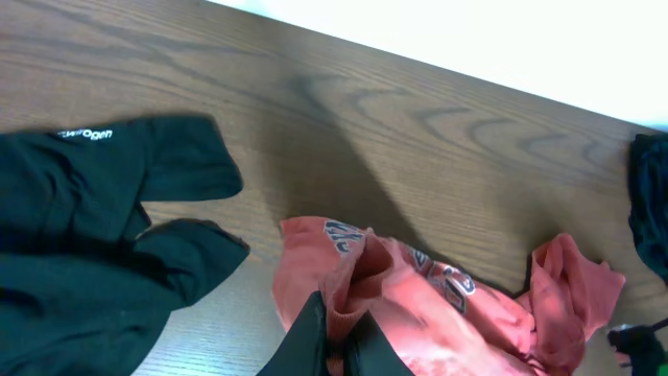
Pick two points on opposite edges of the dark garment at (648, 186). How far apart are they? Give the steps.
Real size ≈ 23.7 cm
Edges: (648, 136), (648, 265)
Apparent size = 265 − 136 = 129 px
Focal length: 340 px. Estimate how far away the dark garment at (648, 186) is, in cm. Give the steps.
Depth = focal length × real size ÷ apparent size = 340 × 23.7 ÷ 129 = 62.5 cm
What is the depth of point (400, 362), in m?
0.057
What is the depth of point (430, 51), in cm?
53.8
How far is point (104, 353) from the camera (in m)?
0.357
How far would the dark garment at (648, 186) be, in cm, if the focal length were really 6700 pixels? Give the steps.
Depth = focal length × real size ÷ apparent size = 6700 × 23.7 ÷ 129 = 1230.9 cm
